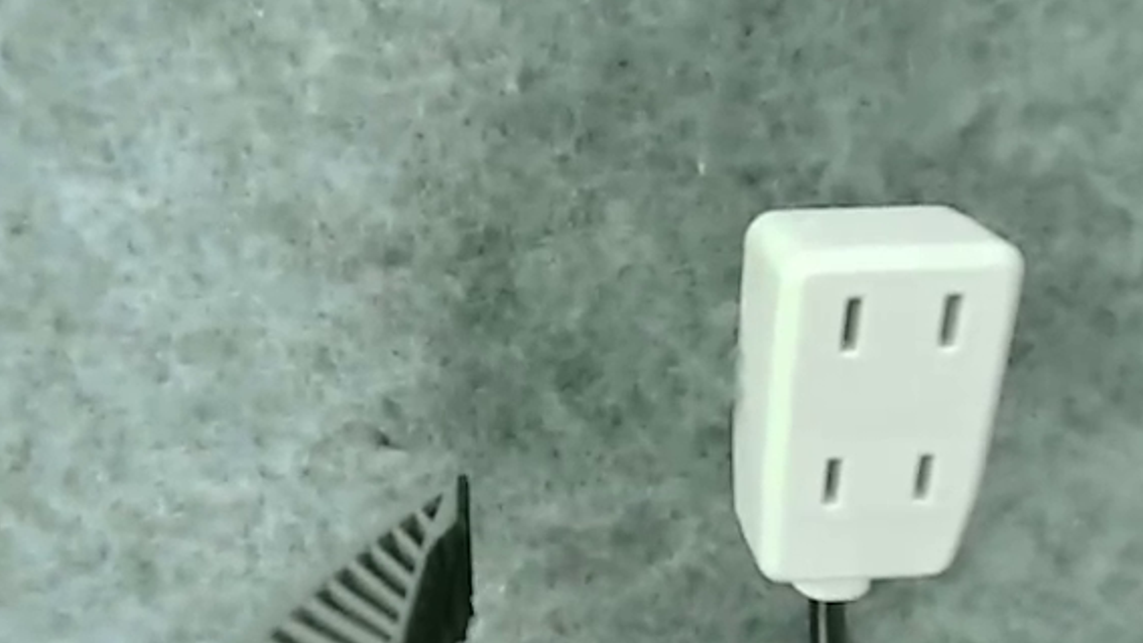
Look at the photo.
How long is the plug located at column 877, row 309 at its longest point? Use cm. Probably 4.8 cm.
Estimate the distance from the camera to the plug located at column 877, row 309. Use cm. That's 10.1 cm.
